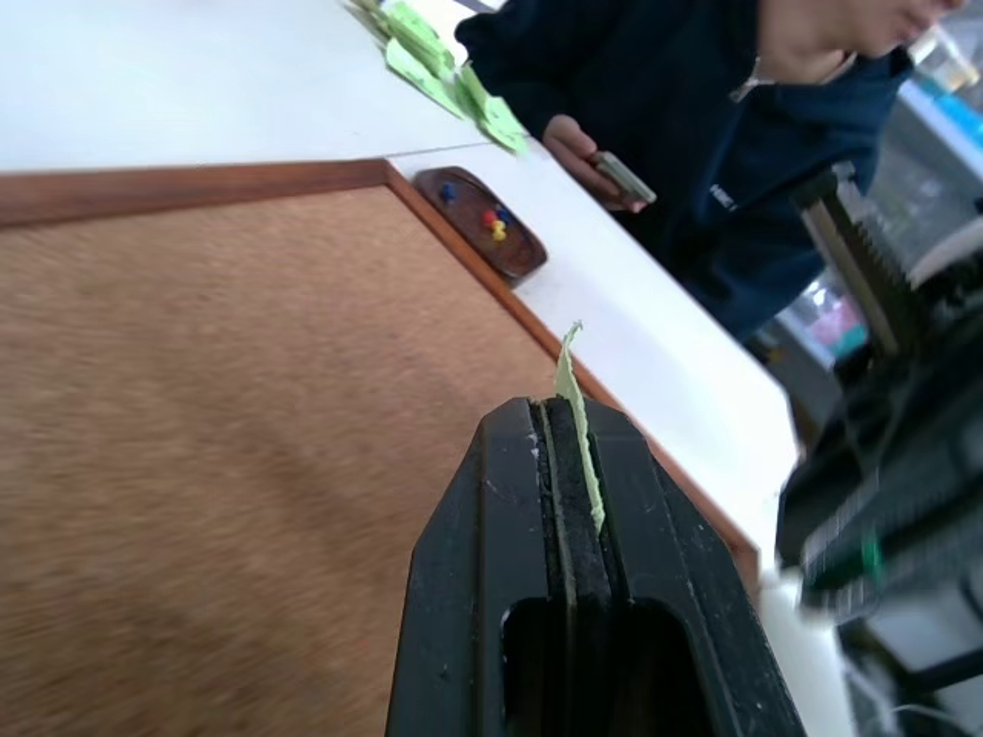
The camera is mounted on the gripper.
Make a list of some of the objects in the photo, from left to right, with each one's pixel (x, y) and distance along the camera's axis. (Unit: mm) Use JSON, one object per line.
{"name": "cork board", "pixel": [235, 407], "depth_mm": 166}
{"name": "green sticky note", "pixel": [398, 59], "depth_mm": 522}
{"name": "green sticky note", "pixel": [404, 22], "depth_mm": 538}
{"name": "brown wooden tray", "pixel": [456, 194], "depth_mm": 390}
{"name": "green sticky note", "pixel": [565, 384], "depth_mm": 97}

